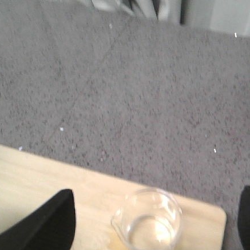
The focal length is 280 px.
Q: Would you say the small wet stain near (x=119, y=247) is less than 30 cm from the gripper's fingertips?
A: yes
